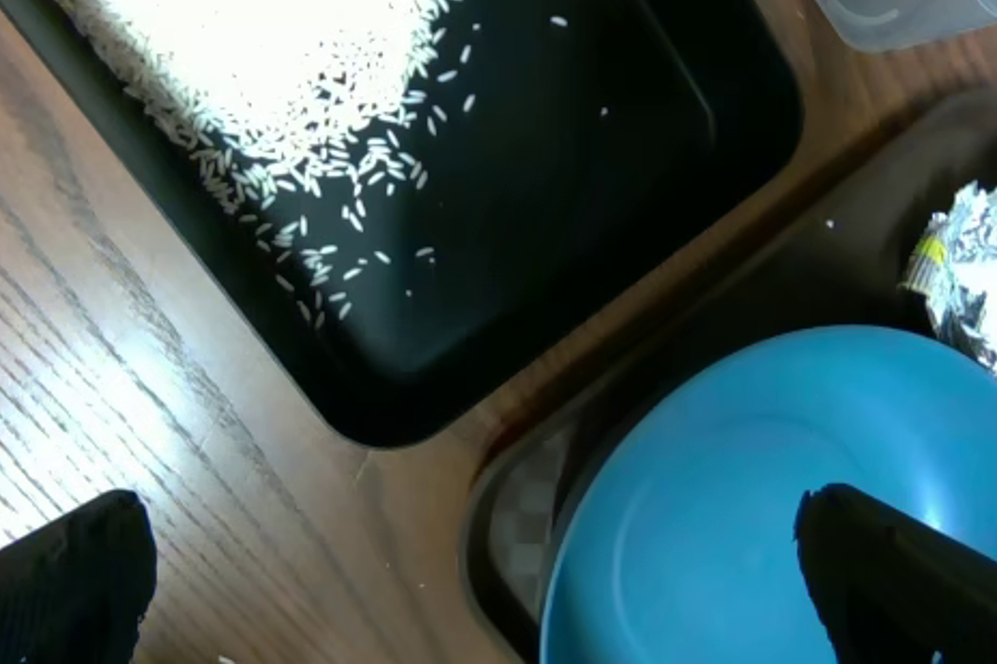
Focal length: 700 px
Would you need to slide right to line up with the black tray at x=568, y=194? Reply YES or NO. YES.
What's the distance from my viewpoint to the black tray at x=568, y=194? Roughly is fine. 25 cm.
